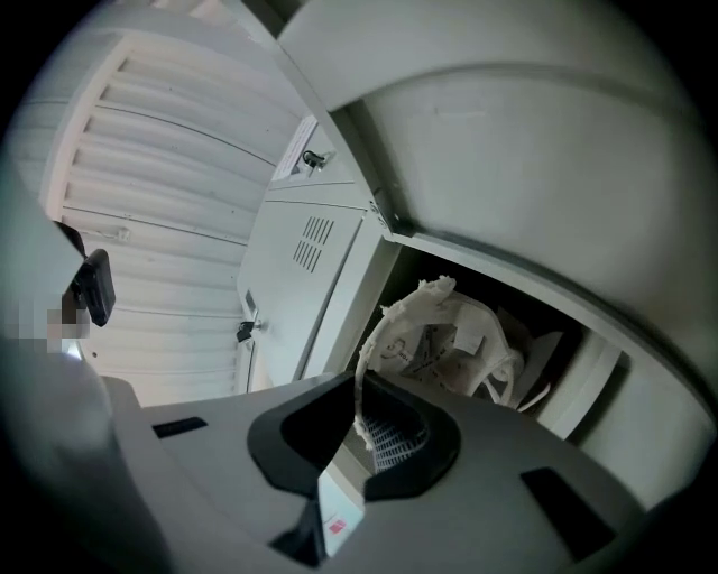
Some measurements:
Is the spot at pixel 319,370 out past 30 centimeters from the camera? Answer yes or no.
No.

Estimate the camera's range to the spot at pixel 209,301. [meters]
1.222 meters.

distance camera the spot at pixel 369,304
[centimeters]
16.0 centimeters.

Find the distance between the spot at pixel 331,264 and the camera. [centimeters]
17.2 centimeters.

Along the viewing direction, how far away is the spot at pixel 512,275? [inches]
2.9 inches.

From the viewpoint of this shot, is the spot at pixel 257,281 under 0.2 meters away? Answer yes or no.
No.

